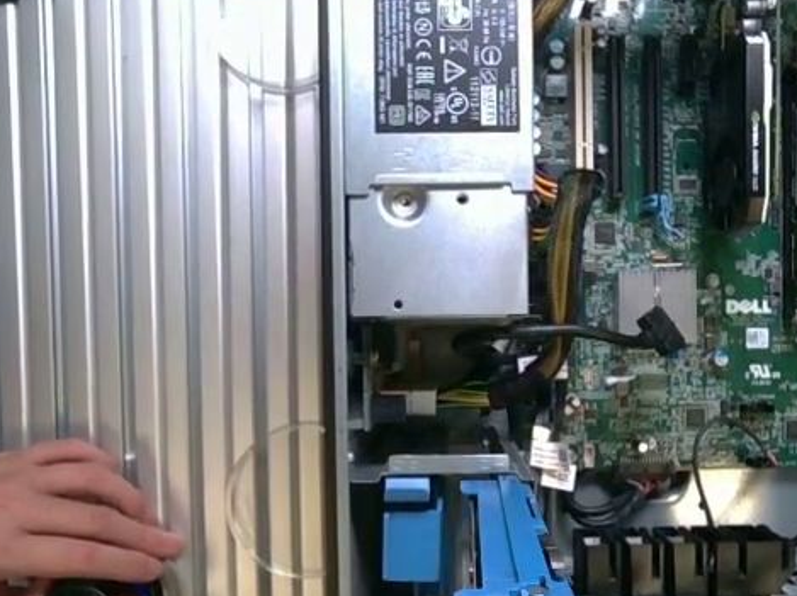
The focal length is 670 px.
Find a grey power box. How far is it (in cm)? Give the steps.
Location: (437, 43)
Opposite edges: (345, 134), (532, 134)
Apparent size = 532 - 345 = 187 px
True size: about 6.5 cm
Distance from the camera = focal length * true size / apparent size = 670 * 6.5 / 187 = 23.3 cm
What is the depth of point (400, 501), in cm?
24.5
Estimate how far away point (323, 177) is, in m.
0.232
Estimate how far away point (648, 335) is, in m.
0.318
